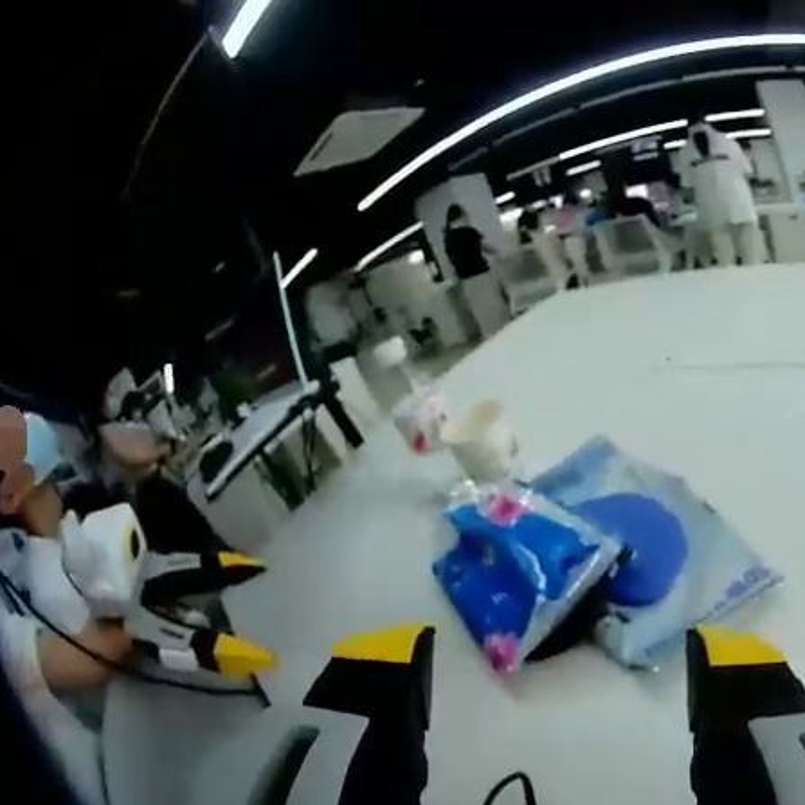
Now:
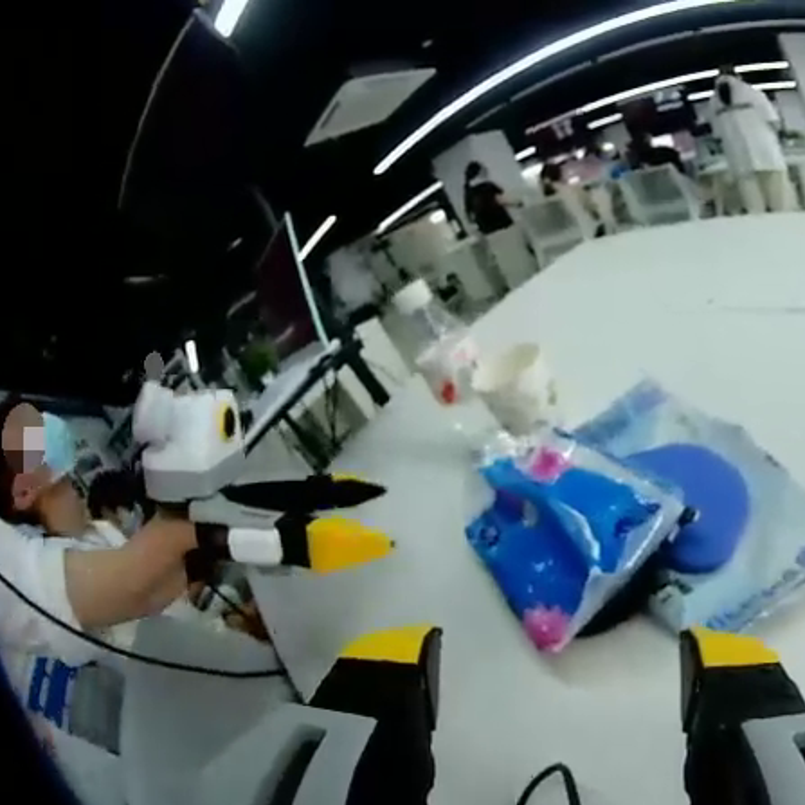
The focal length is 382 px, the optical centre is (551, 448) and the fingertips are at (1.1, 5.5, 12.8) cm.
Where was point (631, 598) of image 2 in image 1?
[575, 626]
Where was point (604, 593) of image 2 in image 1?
[550, 620]
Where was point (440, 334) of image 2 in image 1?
[414, 387]
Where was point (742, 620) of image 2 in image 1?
[673, 643]
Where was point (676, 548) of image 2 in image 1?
[616, 583]
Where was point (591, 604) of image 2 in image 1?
[539, 628]
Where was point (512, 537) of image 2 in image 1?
[473, 574]
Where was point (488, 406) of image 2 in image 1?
[456, 456]
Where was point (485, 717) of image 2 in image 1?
[448, 731]
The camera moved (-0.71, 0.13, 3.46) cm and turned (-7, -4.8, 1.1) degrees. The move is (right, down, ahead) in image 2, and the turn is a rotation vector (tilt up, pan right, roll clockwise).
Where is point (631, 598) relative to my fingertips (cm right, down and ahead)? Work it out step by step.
In image 1: (575, 626)
Lens distortion: too large to triangulate
Depth ≈ 19.2 cm
Right of the camera ≈ 4.4 cm
Down from the camera ≈ 8.1 cm
Offset = (right, down, depth) − fingertips = (4.4, 8.1, 19.2) − (1.1, 5.5, 12.8) = (3.3, 2.6, 6.4) cm
Between the fingers? no
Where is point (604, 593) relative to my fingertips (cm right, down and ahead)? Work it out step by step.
In image 1: (550, 620)
Lens distortion: too large to triangulate
Depth ≈ 16.4 cm
Right of the camera ≈ 2.4 cm
Down from the camera ≈ 6.6 cm
Offset = (right, down, depth) − fingertips = (2.4, 6.6, 16.4) − (1.1, 5.5, 12.8) = (1.3, 1.1, 3.6) cm
Between the fingers? no
